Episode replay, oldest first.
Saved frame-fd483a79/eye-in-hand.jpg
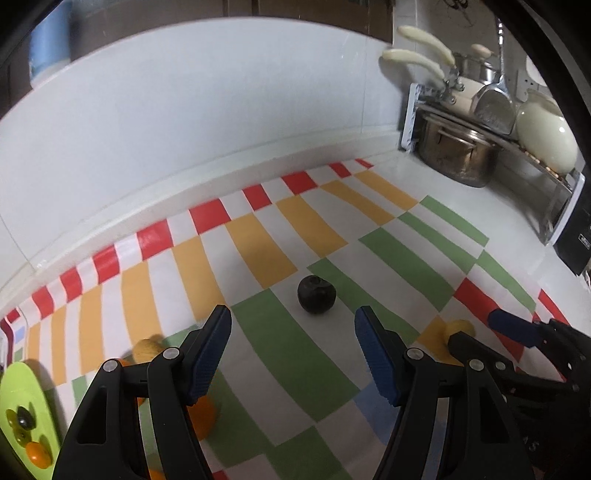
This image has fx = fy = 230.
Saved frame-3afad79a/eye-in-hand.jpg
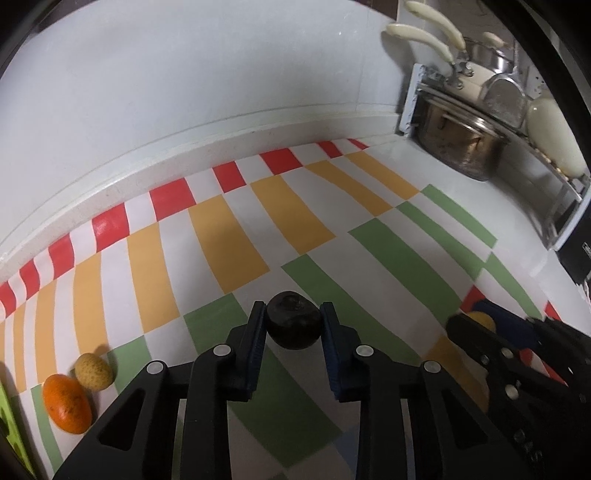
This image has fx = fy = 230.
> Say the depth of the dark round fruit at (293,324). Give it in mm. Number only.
102
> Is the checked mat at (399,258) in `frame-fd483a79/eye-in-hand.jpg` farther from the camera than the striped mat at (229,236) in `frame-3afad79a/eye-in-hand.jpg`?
Yep.
